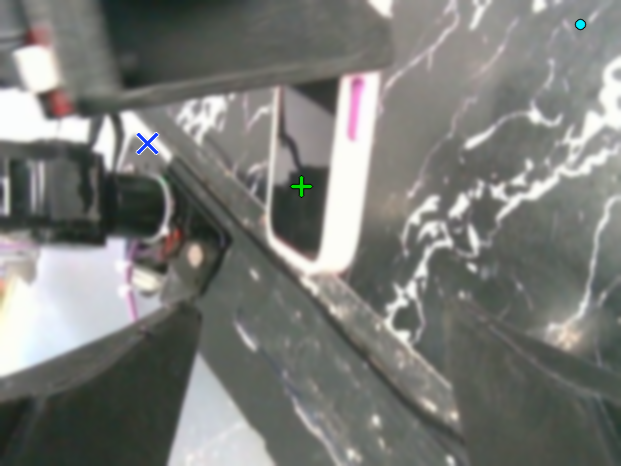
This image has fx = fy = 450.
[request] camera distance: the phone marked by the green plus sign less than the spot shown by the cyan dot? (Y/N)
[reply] Y.
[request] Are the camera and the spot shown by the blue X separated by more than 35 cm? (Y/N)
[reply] Y.
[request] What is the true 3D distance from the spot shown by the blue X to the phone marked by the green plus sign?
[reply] They're about 37.6 cm apart.
